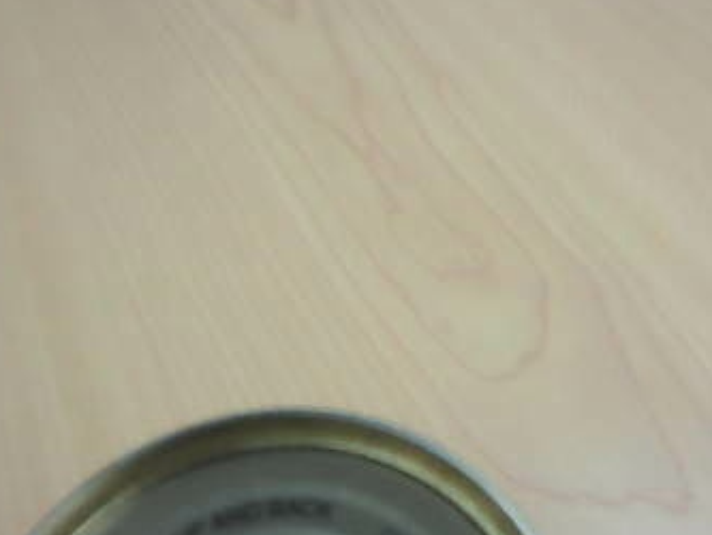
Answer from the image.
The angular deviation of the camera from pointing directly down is 50°.
